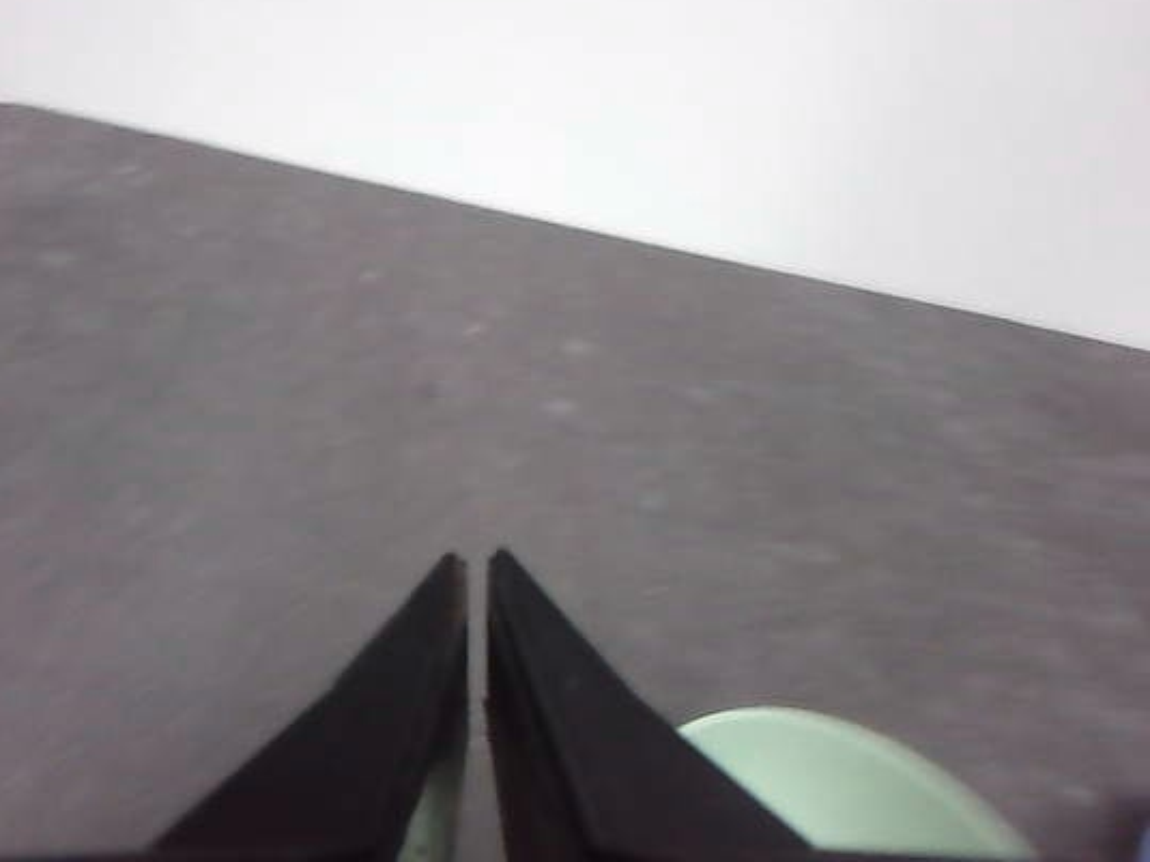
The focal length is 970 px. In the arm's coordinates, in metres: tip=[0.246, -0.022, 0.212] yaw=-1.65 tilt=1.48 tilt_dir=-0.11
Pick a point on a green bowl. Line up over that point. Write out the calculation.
Green bowl: pixel (841, 792)
Where the gripper would land: below the image
Offset right in the image ≈ 0.152 m
Offset up in the image ≈ 0.118 m
Image right, in the arm's axes = (cos(yaw), sin(yaw)) = (cos(-1.65), sin(-1.65)) = (-0.079, -0.997)
Image up, in the arm's axes = (-sin(yaw), cos(yaw)) = (0.997, -0.079)
Move = offset right × image right + offset up × image up = 0.152 × (-0.079, -0.997) + 0.118 × (0.997, -0.079) = (0.106, -0.161) m
Target = tip + move = (0.246, -0.022) + (0.106, -0.161) = (0.352, -0.183) m
Length of the move = √(0.106² + (-0.161)²) = 0.193 m
Lined up before moving (within 0.02 m)? 0.193 ≥ 0.02, so no
